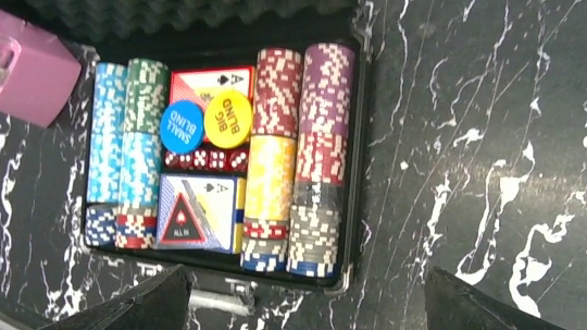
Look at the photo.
the case at [183, 11] left/right from fingers: left by 10.2 cm
